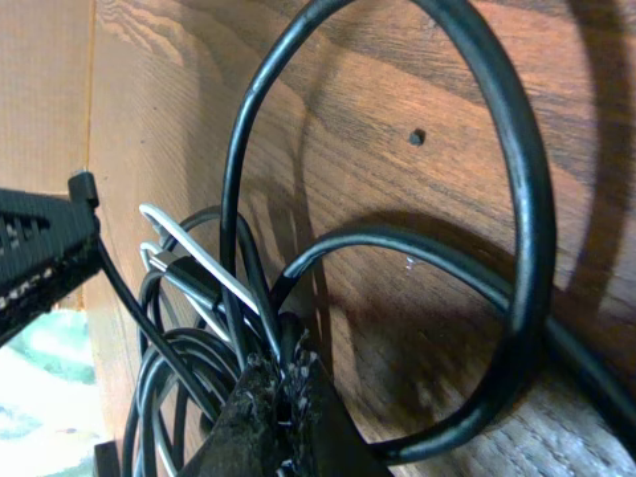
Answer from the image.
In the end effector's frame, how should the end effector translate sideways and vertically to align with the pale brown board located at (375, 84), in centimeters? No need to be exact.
Go 2 centimeters to the right and 6 centimeters up.
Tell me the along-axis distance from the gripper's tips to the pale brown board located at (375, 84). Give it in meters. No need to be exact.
Close to 0.03 meters.
